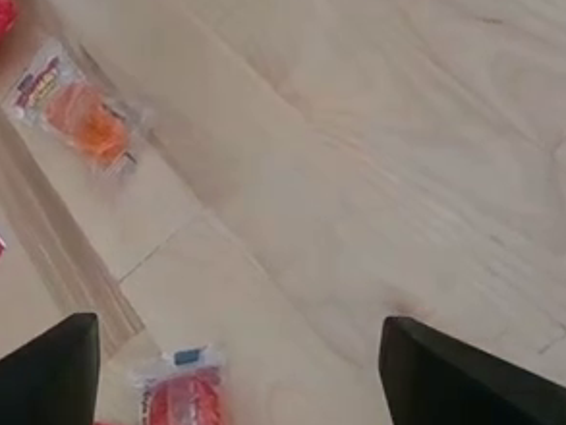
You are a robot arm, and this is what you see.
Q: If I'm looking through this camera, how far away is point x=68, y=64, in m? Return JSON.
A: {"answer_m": 0.261}
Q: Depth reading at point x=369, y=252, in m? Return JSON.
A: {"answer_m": 0.214}
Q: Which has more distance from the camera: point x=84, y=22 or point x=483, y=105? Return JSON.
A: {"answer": "point x=84, y=22"}
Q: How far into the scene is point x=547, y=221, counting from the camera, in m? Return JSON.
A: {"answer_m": 0.205}
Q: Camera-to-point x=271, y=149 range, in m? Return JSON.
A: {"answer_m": 0.235}
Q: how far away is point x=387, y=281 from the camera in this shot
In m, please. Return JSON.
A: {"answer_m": 0.210}
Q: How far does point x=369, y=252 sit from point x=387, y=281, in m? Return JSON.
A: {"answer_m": 0.011}
